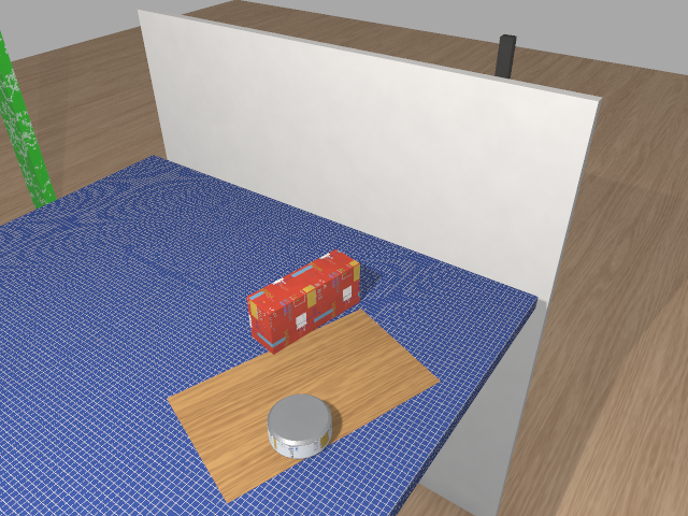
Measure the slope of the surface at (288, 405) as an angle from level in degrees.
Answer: 0
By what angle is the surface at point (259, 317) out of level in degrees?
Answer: 90
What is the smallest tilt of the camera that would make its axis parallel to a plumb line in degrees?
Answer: 54
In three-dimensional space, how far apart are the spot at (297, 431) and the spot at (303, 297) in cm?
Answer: 22
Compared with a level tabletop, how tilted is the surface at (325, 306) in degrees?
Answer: 90
